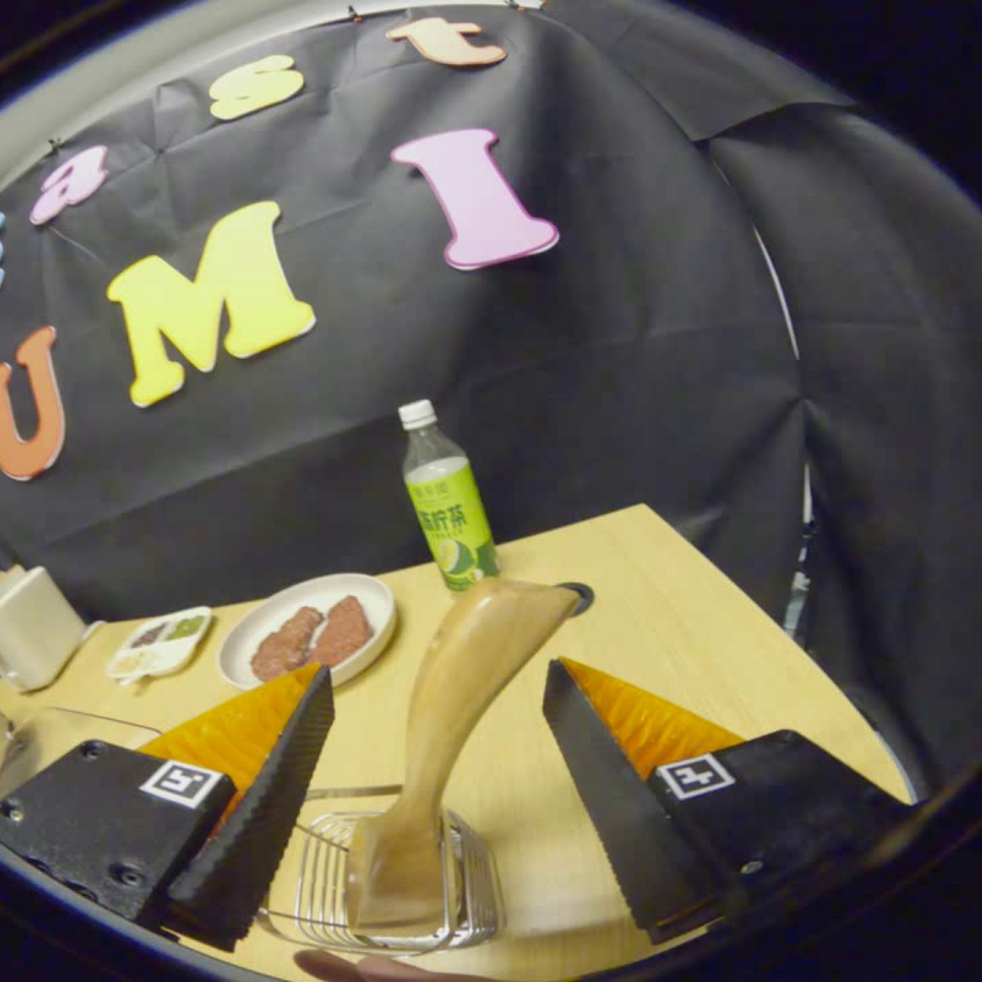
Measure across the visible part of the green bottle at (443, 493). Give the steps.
Real span ~ 6.2 cm
Edge pixels: (413, 504), (475, 483)
Apparent span = sqrt((475 - 413)**2 + (504 - 483)**2) = 65 px
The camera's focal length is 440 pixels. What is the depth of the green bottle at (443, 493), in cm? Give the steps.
Depth = focal length * real span / apparent span = 440 * 6.2 / 65 = 42.0 cm
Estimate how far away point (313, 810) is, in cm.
21.4
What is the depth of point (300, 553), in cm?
69.8
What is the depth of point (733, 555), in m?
0.700
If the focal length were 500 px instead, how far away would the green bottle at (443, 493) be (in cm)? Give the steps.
Depth = focal length * real span / apparent span = 500 * 6.2 / 65 = 47.7 cm
